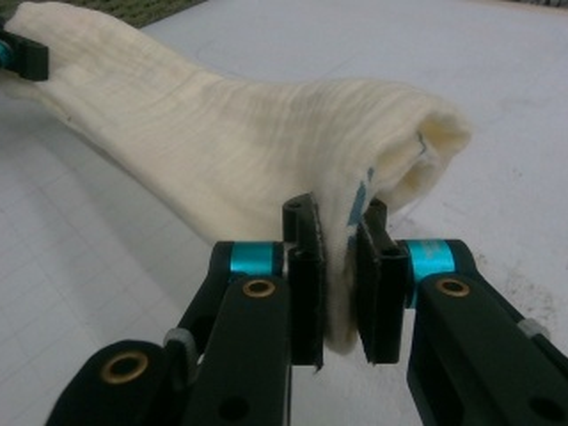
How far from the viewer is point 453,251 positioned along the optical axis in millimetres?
80

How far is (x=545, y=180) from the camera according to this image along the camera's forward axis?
0.202m

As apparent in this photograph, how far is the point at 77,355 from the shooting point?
167 mm

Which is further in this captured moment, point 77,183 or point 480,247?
point 77,183

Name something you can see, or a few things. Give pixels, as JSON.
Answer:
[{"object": "cloth", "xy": [226, 144]}]

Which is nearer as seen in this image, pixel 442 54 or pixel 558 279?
pixel 558 279

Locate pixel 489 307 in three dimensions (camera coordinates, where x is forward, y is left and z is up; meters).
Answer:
(0.062, -0.033, -0.015)

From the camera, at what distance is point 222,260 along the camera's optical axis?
81 millimetres

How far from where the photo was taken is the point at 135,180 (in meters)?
0.245

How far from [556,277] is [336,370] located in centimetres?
10.4

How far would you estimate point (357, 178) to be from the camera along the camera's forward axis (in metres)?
0.094

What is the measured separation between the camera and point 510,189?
20.1cm

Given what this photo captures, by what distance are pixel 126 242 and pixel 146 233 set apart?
1.1 centimetres

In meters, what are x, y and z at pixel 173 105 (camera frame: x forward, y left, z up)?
(0.220, 0.063, 0.061)

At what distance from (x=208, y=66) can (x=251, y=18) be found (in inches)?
4.38

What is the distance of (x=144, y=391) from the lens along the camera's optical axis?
0.157ft

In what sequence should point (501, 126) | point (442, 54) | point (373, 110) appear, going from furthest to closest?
1. point (442, 54)
2. point (501, 126)
3. point (373, 110)

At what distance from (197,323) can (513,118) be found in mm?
252
